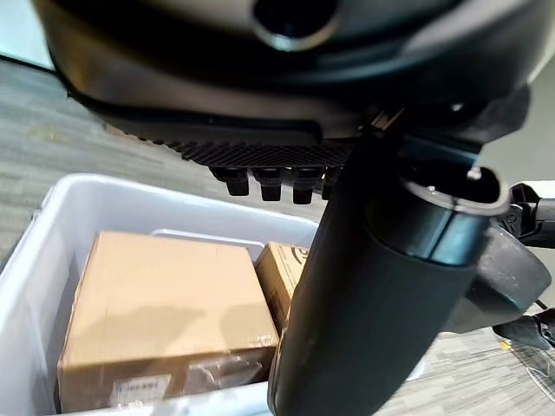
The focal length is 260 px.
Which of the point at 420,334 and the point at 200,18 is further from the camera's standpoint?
the point at 420,334

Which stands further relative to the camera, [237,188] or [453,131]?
[237,188]

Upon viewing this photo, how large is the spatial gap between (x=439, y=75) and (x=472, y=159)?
2.8 centimetres

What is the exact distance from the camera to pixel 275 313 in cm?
51.1

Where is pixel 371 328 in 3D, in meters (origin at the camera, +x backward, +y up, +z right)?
(-0.077, -0.032, 0.025)

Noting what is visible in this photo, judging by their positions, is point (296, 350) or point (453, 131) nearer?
point (453, 131)

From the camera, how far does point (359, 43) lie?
1.74 inches

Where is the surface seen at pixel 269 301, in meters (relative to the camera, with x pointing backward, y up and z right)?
(-0.535, -0.167, -0.037)

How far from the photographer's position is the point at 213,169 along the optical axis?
124 millimetres

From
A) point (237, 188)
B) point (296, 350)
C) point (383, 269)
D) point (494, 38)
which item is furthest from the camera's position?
point (237, 188)

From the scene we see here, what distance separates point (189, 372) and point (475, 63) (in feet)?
1.412

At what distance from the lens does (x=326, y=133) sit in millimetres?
63

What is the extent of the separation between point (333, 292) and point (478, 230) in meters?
0.041

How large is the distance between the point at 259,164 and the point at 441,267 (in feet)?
0.204

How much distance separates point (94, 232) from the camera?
0.470 m

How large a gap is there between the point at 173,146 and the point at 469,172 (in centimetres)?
7.8

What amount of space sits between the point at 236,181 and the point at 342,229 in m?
0.084

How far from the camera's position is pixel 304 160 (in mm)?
86

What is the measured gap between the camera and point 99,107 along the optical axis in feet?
0.189

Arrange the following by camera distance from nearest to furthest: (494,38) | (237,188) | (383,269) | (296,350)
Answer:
(494,38), (383,269), (296,350), (237,188)

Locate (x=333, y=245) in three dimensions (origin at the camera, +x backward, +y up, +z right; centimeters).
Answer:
(-7.7, -0.8, 1.4)

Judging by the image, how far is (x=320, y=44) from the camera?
0.045 meters

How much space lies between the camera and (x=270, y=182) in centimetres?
14.1
